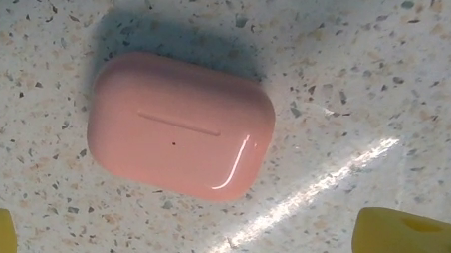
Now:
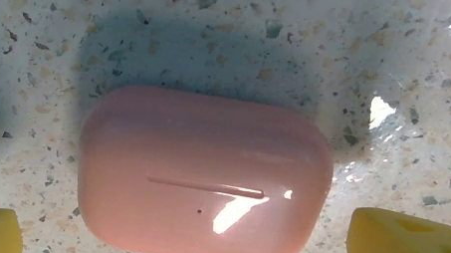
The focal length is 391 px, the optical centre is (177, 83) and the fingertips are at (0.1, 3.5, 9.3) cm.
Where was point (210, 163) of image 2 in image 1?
[185, 107]
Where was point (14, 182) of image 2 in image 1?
[38, 124]
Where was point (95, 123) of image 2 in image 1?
[106, 74]
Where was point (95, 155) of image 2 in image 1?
[103, 94]
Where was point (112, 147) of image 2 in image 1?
[116, 90]
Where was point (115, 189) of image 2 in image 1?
[115, 122]
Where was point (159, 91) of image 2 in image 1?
[155, 56]
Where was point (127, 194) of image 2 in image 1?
[123, 126]
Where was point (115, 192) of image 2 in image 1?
[115, 124]
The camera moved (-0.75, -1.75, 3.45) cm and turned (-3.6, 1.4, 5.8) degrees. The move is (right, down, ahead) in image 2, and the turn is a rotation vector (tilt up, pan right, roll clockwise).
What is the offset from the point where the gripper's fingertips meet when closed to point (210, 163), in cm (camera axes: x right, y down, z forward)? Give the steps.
Same point in image 1: (185, 107)
Lens distortion: small
Corrected for the turn = (185, 107) rotated by (3.6, -1.4, -5.8) degrees = (177, 82)
Shift in y = 82 - 163 = -81 px
Pixels from centre = 82 - 83 = -1 px
Depth = (focal length * move down - pixels from centre * move ahead) / shift = (391 * (-1.75) - (-1) * 3.45) / (-81) = (-684.25 - (-3.45)) / (-81) = -680.8 / (-81) = 8.4 cm
Right of the camera = (x - centre x) * depth / focal length = (210 - 177) * 8.4 / 391 = 0.7 cm
Down from the camera = (y - centre y) * depth / focal length = (163 - 83) * 8.4 / 391 = 1.7 cm
From the fingertips = (right, down, depth) - fingertips = (0.7, 1.7, 8.4) - (0.1, 3.5, 9.3) = (0.6, -1.8, -0.9) cm
Between the fingers? no
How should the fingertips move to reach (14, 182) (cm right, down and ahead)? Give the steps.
Same point in image 1: (38, 124)
Lens distortion: small
Corrected for the turn = (38, 124) rotated by (3.6, -1.4, -5.8) degrees = (32, 114)
Shift in y = 114 - 182 = -68 px
Pixels from centre = 114 - 83 = 31 px
Depth = (focal length * move down - pixels from centre * move ahead) / shift = (391 * (-1.75) - 31 * 3.45) / (-68) = (-684.25 - 106.95) / (-68) = -791.2 / (-68) = 11.6 cm
Right of the camera = (x - centre x) * depth / focal length = (14 - 177) * 11.6 / 391 = -4.8 cm
Down from the camera = (y - centre y) * depth / focal length = (182 - 83) * 11.6 / 391 = 2.9 cm
From the fingertips = (right, down, depth) - fingertips = (-4.8, 2.9, 11.6) - (0.1, 3.5, 9.3) = (-4.9, -0.6, 2.3) cm
Between the fingers? no
